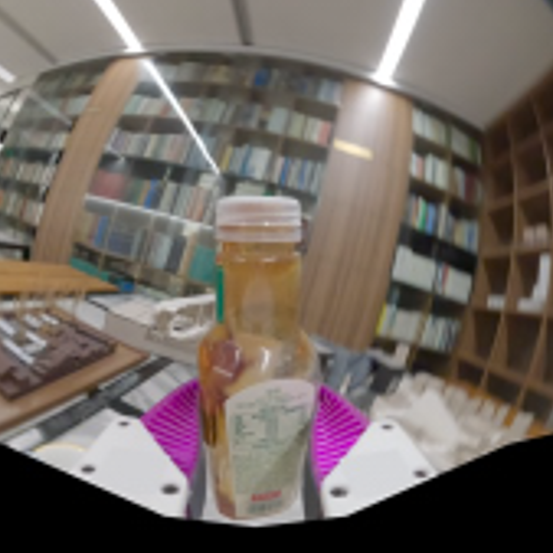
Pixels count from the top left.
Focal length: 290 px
Question: How much more distant than pixel 135,374 is pixel 466,345, in m?
Answer: 1.64 m

Question: Is pixel 93,152 less than 1 m out from the lens? Write 1 for yes and 0 for no.
Answer: 0

Question: Find the depth of pixel 142,161. (Unit: m)
Answer: 2.39 m

Question: Is the gap between the camera and pixel 60,76 smaller than 2 m? Write 1 for yes and 0 for no.
Answer: 0

Question: Estimate depth: pixel 197,152. (Unit: m)
Answer: 2.37 m

Question: Estimate depth: pixel 161,197. (Unit: m)
Answer: 2.37 m

